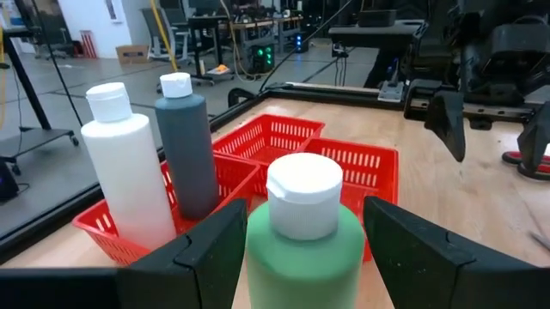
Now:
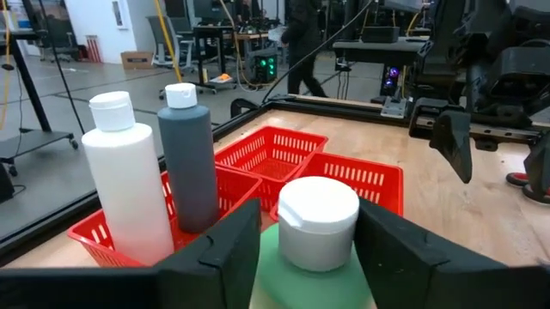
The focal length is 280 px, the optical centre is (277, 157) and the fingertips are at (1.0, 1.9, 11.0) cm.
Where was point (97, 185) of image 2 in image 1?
[99, 176]
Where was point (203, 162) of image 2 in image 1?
[200, 150]
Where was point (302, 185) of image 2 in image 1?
[289, 160]
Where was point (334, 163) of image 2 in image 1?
[331, 148]
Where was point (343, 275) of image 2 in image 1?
[331, 242]
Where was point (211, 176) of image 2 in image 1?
[210, 164]
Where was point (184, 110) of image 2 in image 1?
[180, 99]
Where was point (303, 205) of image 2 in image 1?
[289, 178]
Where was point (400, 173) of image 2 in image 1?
[396, 155]
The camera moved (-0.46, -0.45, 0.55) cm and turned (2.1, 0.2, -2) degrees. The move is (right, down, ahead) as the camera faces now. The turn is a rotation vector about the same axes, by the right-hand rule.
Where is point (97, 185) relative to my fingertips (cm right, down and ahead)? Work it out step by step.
Same point in image 1: (99, 176)
Lens distortion: small
Without the rotation = (99, 176) rotated by (-2.1, -0.2, 2) degrees = (96, 180)
Shift in y = 180 - 185 = -5 px, too small to triangulate
Depth by eye ≈ 21.4 cm
Right of the camera ≈ -13.9 cm
Down from the camera ≈ 2.2 cm
Offset = (right, down, depth) - fingertips = (-13.9, 2.2, 21.4) - (1.0, 1.9, 11.0) = (-14.9, 0.3, 10.4) cm
Between the fingers? no
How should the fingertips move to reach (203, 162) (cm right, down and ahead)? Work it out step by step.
Same point in image 1: (200, 150)
Lens distortion: small
Without the rotation = (200, 150) rotated by (-2.1, -0.2, 2) degrees = (199, 158)
Shift in x = 199 - 203 = -4 px, too small to triangulate
Depth by eye ≈ 26.8 cm
Right of the camera = (x - centre x) * depth / focal length = (203 - 277) * 26.8 / 280 = -7.1 cm
Down from the camera = (y - centre y) * depth / focal length = (162 - 157) * 26.8 / 280 = 0.5 cm
Offset = (right, down, depth) - fingertips = (-7.1, 0.5, 26.8) - (1.0, 1.9, 11.0) = (-8.1, -1.4, 15.8) cm
Between the fingers? no
